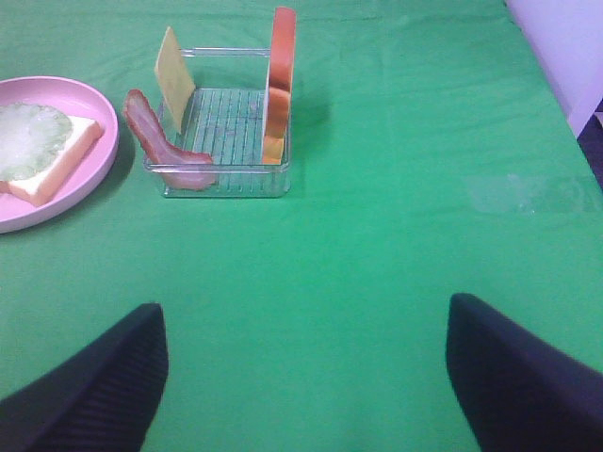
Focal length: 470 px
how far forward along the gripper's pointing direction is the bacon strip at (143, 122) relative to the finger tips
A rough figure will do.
0.33 meters
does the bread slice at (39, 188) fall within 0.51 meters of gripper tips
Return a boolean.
true
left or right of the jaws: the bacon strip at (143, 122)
left
